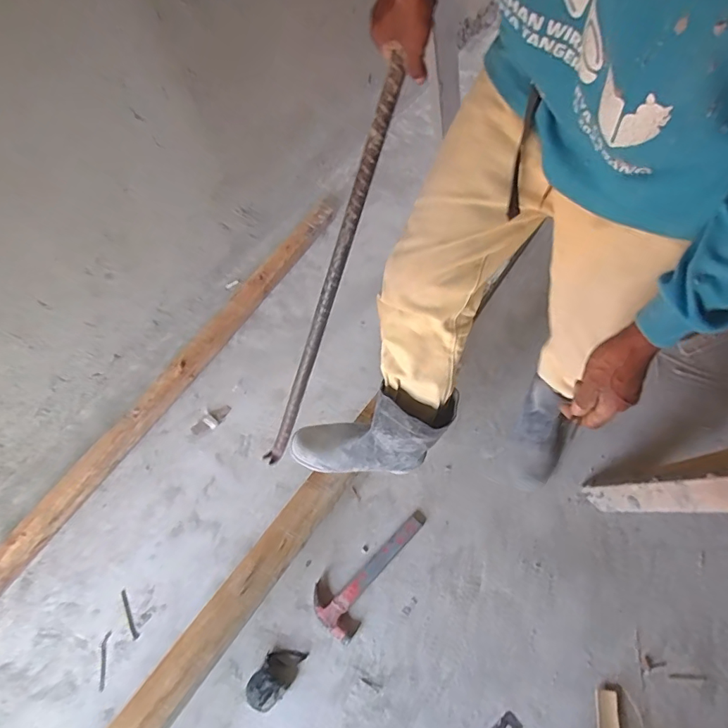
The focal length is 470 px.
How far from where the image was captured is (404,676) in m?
0.874

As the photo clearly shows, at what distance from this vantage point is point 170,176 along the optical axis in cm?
108.7

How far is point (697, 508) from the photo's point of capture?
73.2 cm

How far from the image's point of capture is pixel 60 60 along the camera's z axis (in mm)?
816

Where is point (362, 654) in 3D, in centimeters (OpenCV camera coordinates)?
(-0.1, 56.5, 89.9)

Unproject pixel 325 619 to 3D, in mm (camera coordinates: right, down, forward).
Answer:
(-72, 498, 908)

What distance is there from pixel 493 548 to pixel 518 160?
0.781 m

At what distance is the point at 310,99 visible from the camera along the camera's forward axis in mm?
1279

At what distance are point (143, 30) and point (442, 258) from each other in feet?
2.466

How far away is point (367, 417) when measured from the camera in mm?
1002

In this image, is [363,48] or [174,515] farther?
[363,48]

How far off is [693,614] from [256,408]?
1.034 meters

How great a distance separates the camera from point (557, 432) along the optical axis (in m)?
1.049

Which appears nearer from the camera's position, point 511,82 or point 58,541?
point 511,82

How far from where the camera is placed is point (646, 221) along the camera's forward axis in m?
0.483

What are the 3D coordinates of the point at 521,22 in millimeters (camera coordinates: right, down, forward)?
(100, -214, 298)

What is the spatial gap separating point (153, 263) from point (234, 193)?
0.276m

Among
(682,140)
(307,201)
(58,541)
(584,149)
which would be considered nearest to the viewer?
(682,140)

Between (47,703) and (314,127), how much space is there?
4.661 ft

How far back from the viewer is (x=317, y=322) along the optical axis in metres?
0.711

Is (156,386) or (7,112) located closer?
(7,112)

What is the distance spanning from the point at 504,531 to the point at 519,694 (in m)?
0.297

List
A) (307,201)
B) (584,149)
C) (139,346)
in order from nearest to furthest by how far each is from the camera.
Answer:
(584,149) < (139,346) < (307,201)
